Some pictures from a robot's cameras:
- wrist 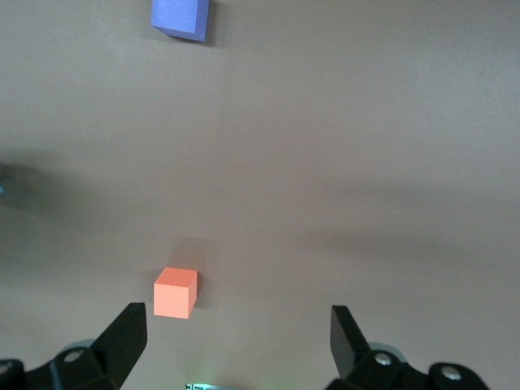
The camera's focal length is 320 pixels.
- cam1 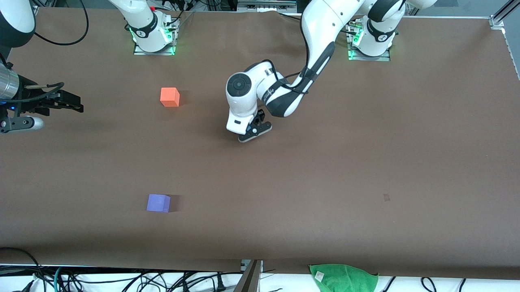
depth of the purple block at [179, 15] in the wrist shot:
16.2 in.
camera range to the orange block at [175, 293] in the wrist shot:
21.0 in.
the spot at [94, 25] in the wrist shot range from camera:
18.6 in.
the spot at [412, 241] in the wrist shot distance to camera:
21.6 in.
